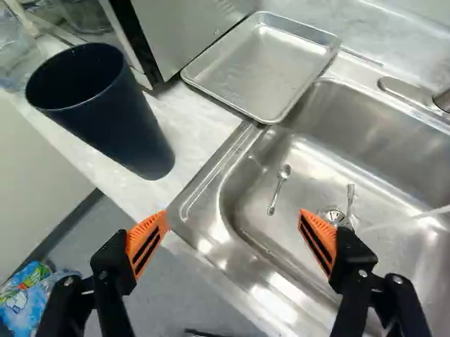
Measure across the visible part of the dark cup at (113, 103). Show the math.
Real size ≈ 7.9 cm
Edge pixels: (88, 142), (132, 75)
Size in pixels = √((132 - 88)² + (142 - 75)²) = 80 px
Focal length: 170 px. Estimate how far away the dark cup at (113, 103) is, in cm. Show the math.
Distance = focal length × real size / size in pixels = 170 × 7.9 / 80 = 16.8 cm
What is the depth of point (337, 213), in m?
0.46
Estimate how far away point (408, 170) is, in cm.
39.8
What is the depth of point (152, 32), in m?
0.25
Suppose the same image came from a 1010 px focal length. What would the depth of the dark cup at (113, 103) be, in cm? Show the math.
Distance = focal length × real size / size in pixels = 1010 × 7.9 / 80 = 99.7 cm
